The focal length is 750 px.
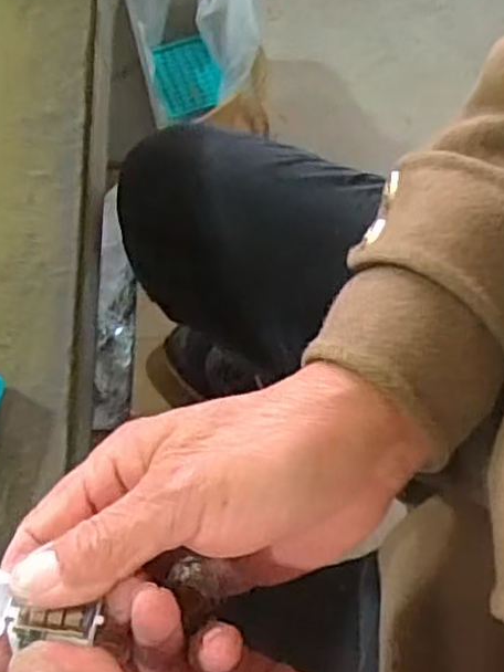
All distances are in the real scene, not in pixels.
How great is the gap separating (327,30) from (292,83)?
5.85 inches

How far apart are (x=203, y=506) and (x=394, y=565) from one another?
173 mm

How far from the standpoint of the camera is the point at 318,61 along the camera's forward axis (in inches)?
51.07

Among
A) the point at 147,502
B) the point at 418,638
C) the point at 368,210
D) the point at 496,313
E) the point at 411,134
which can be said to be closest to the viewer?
the point at 147,502

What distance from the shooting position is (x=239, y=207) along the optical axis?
473mm

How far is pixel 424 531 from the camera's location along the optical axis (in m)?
0.349

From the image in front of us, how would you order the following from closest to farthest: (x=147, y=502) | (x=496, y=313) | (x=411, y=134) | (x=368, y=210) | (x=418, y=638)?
(x=147, y=502) → (x=496, y=313) → (x=418, y=638) → (x=368, y=210) → (x=411, y=134)

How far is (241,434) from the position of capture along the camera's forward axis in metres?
0.237

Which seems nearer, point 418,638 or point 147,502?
point 147,502

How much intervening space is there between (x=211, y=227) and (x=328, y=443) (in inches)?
10.64

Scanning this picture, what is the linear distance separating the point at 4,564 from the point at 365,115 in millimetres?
1133

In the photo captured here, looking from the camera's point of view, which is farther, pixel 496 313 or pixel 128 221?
pixel 128 221

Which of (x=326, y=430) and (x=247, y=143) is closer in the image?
(x=326, y=430)

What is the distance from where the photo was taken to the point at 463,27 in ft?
4.360

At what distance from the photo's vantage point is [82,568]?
0.232 meters

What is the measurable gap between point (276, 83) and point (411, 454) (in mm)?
1128

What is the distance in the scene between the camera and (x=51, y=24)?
42.9 cm

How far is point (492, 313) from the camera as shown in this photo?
0.256 metres

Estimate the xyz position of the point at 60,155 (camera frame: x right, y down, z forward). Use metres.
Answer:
(-0.102, -0.096, 0.388)

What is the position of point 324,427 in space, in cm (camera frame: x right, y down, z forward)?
(2.2, 2.8, 23.7)

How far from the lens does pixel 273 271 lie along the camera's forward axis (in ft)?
1.541

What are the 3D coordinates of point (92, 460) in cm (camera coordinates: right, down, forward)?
(-5.5, 4.2, 25.8)

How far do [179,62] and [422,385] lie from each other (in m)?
0.910
